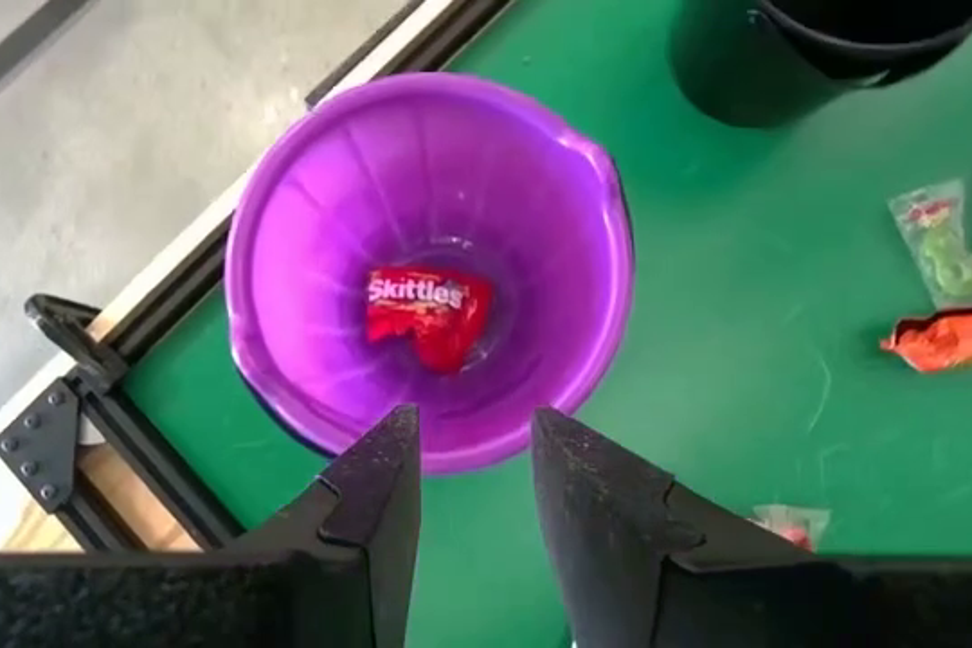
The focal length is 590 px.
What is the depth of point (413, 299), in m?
0.344
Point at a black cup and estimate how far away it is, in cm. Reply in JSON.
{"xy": [769, 54], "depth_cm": 28.2}
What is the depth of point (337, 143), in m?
0.263
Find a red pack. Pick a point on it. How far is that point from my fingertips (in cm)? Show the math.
Where the fingertips would meet: at (478, 432), depth ~ 11.0 cm
Red pack: at (429, 303), depth ~ 34.4 cm
Ahead = object depth - fingertip depth = 34.4 - 11.0 = 23.4 cm
Right of the fingertips ~ -0.7 cm
Down from the fingertips ~ -3.5 cm
Total distance = sqrt(ahead**2 + right**2 + down**2) = sqrt(23.4**2 + (-0.7)**2 + (-3.5)**2) = 23.7 cm
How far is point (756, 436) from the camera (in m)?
0.353
